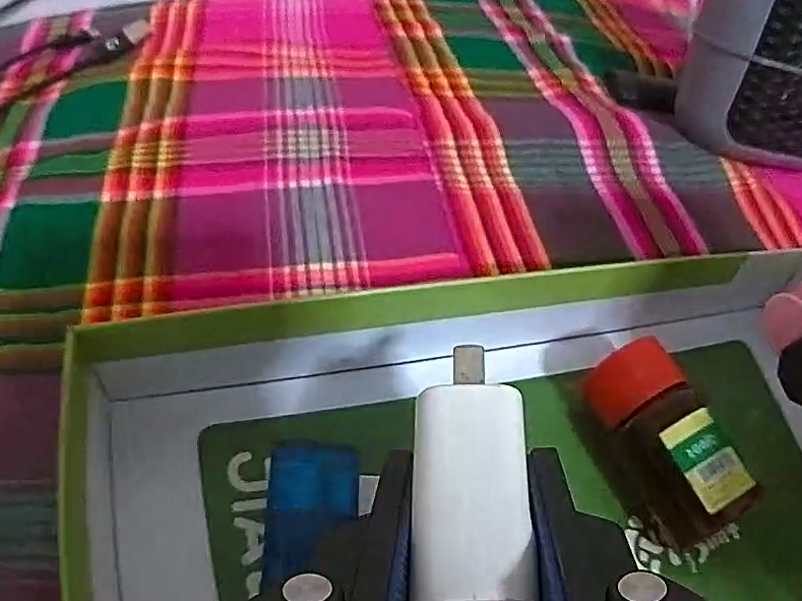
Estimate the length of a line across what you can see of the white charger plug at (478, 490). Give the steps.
Real size ≈ 1.9 cm
Edges: (411, 493), (529, 489)
Size in pixels = sqrt((529 - 411)^2 + (493 - 489)^2) = 118 px
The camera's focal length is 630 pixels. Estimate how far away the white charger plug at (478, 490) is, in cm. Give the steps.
Distance from the camera = focal length * real size / size in pixels = 630 * 1.9 / 118 = 10.1 cm
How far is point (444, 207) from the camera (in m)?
0.227
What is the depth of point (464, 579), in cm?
8.7
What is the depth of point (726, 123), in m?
0.264
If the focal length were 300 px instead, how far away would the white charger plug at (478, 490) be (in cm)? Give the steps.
Distance from the camera = focal length * real size / size in pixels = 300 * 1.9 / 118 = 4.8 cm
